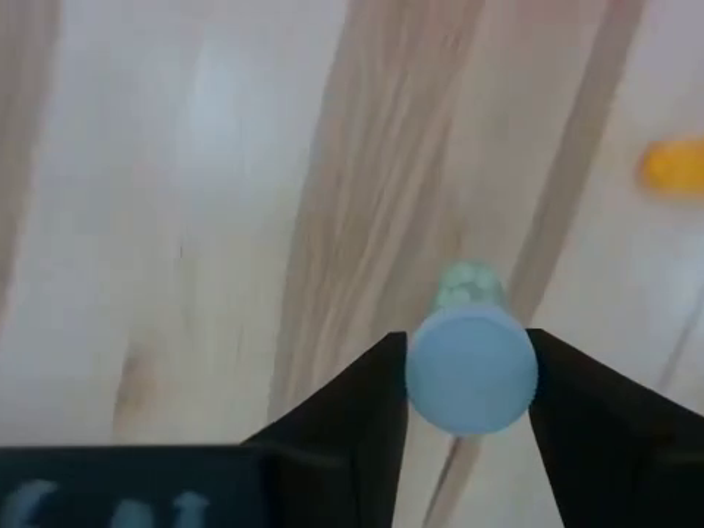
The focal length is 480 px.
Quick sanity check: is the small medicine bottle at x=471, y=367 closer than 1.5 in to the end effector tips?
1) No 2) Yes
2
